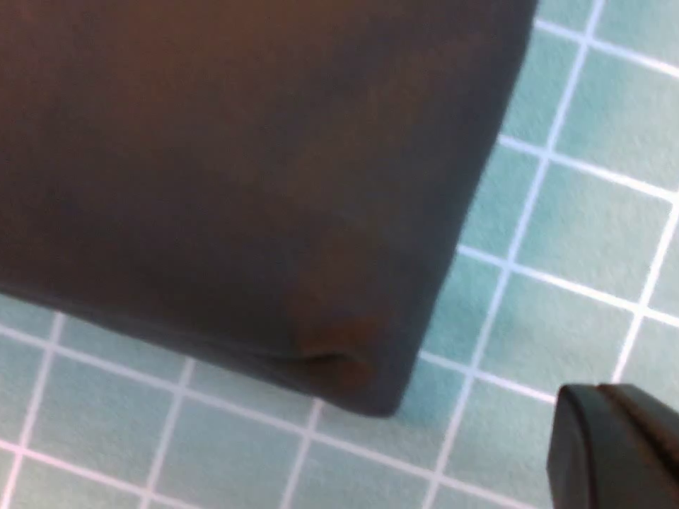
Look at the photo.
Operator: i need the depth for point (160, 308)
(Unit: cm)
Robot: 22.7
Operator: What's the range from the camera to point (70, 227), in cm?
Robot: 22.6
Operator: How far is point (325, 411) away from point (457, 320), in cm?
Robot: 5.9
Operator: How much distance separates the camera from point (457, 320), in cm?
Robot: 23.2
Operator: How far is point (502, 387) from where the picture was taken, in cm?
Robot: 23.0
